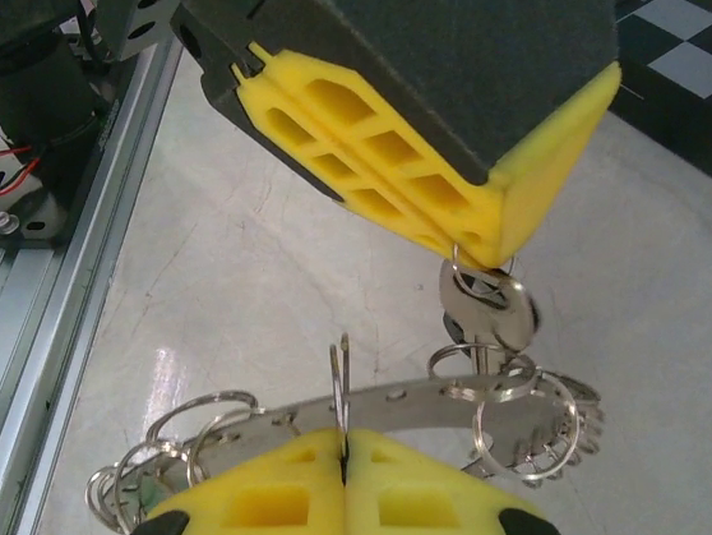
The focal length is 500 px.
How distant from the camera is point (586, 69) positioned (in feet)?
0.26

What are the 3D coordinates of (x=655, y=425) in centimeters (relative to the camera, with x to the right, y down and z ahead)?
(14.2, 7.5, 24.1)

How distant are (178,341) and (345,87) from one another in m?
0.22

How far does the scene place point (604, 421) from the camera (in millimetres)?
241

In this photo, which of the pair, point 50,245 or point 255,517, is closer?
point 255,517

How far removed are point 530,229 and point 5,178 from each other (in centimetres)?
33.3

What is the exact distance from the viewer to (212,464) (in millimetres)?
122

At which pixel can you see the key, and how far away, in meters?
(489, 304), 0.115 meters

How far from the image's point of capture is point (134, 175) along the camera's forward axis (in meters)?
0.32

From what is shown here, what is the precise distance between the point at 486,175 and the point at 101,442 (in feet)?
0.77

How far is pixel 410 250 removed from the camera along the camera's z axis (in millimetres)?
292

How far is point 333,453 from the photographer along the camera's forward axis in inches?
3.15

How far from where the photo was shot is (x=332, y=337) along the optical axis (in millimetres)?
263

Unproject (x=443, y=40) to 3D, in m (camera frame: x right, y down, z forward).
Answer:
(0.011, -0.029, 0.064)

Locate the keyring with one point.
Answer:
(419,402)

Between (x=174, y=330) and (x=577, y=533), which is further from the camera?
(x=174, y=330)

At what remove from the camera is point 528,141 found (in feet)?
0.25

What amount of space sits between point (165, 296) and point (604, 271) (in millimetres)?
247

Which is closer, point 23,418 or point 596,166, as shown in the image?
point 23,418
